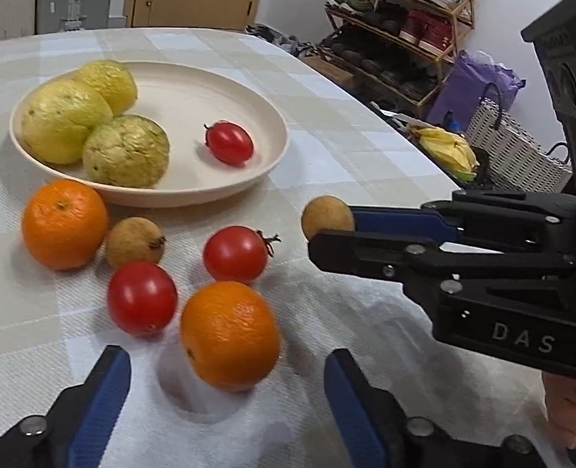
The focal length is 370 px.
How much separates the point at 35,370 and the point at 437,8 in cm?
188.8

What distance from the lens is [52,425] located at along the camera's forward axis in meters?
0.063

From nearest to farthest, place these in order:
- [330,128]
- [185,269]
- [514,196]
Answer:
[514,196]
[185,269]
[330,128]

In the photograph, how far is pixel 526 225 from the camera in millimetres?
133

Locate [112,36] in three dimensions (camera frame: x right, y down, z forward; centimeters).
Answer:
(-27.0, -33.0, 48.6)

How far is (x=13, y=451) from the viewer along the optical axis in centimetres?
5.1

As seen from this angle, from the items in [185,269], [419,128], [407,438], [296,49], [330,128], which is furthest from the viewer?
[296,49]

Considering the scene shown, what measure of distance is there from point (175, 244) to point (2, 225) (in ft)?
0.386

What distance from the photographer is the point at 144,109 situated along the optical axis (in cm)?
31.2

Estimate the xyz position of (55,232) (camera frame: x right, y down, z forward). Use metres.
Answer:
(-0.115, -0.002, 0.157)

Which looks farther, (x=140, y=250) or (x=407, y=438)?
(x=140, y=250)

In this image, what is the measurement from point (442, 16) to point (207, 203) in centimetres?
181.7

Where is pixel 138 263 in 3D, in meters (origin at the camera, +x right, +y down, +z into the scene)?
(-0.070, 0.014, 0.163)

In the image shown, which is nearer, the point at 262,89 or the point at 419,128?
the point at 262,89

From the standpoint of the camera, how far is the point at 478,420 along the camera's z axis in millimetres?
189

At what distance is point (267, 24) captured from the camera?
2.640 m

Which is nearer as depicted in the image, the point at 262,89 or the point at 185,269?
the point at 185,269

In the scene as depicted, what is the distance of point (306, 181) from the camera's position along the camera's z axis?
0.312 metres

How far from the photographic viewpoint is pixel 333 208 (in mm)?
165

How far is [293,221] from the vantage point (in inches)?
10.56

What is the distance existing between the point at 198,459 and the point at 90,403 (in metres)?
0.081

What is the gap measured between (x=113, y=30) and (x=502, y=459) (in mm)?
689

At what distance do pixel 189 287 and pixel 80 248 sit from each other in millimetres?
64
